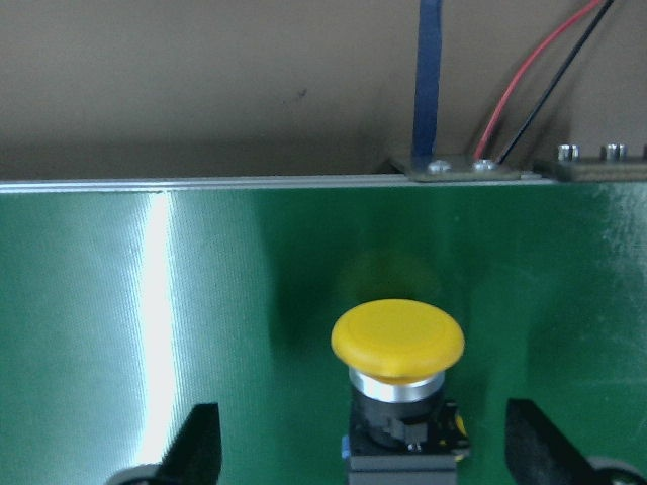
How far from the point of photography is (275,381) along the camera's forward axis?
17.0cm

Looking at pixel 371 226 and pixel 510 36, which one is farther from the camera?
pixel 510 36

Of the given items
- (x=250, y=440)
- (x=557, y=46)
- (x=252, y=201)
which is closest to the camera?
(x=252, y=201)

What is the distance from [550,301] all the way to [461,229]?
0.040 m

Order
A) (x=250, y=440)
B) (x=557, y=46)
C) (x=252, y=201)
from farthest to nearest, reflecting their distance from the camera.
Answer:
(x=557, y=46), (x=250, y=440), (x=252, y=201)

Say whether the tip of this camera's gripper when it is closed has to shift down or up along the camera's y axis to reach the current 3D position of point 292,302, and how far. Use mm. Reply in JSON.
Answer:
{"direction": "up", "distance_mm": 37}

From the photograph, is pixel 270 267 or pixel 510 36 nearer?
pixel 270 267

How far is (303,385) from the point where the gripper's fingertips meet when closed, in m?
0.023

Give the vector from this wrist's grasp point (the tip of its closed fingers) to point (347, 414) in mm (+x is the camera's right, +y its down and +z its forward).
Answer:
(-4, 5, 12)

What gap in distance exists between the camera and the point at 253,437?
0.176 m

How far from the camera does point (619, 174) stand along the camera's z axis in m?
0.145

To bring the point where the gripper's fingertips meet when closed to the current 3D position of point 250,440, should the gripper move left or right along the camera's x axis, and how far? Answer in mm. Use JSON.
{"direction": "left", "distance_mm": 40}

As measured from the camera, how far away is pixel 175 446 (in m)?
0.120

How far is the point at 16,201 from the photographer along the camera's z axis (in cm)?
15.8

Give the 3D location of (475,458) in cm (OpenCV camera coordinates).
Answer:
(5.6, 8.0, 17.4)

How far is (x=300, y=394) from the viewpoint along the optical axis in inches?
6.73

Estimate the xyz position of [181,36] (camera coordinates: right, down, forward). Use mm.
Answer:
(-64, -91, 208)

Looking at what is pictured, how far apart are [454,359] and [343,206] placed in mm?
57

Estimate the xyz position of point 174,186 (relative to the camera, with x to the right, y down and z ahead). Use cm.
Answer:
(-5.0, -1.9, 15.5)

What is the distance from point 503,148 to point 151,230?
15.4 centimetres

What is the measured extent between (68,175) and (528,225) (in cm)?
20.5

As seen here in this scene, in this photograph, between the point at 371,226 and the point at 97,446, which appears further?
the point at 97,446

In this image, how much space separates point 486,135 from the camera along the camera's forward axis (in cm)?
20.6

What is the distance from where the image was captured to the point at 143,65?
21.2 centimetres

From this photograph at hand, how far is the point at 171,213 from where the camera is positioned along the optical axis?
156 mm

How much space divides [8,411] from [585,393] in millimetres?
214
